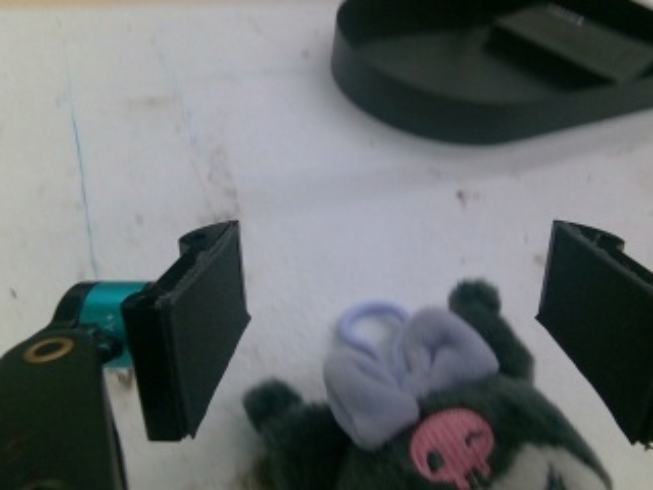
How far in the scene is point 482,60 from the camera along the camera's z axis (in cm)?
32.4

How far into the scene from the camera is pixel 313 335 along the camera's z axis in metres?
0.169

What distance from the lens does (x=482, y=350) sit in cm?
12.1

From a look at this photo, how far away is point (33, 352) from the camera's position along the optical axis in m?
0.065

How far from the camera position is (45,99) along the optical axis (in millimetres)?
248

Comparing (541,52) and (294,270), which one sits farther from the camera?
(541,52)

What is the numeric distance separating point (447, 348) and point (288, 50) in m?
0.256

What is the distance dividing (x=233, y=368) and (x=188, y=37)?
0.244 meters

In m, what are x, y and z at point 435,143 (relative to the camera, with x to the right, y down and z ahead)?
(0.063, -0.058, 0.253)

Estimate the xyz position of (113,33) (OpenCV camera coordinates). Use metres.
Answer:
(-0.140, -0.139, 0.300)

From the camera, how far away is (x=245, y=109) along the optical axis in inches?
10.17

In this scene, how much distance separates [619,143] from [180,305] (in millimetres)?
299

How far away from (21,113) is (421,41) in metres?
0.263

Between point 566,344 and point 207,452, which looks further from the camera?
point 207,452

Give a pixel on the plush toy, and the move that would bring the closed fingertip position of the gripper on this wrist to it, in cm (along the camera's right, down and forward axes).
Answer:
(423, 409), offset (0.8, 3.4, -0.2)

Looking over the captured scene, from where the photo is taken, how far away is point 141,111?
248mm

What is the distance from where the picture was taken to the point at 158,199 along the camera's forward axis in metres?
0.207

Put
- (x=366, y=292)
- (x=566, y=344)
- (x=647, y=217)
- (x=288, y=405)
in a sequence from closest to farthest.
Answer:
1. (x=566, y=344)
2. (x=288, y=405)
3. (x=366, y=292)
4. (x=647, y=217)
